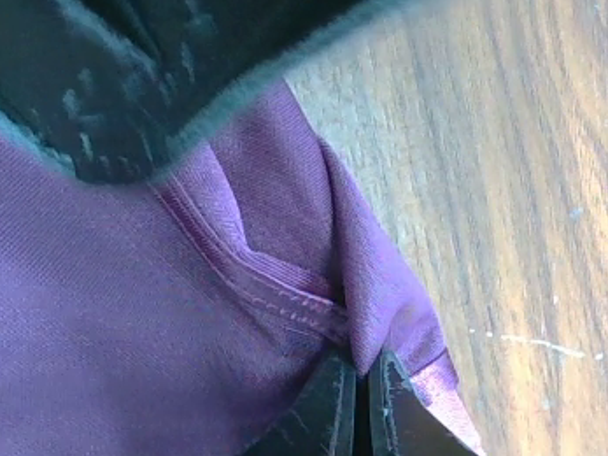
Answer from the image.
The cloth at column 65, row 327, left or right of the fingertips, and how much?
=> Left: 55 millimetres
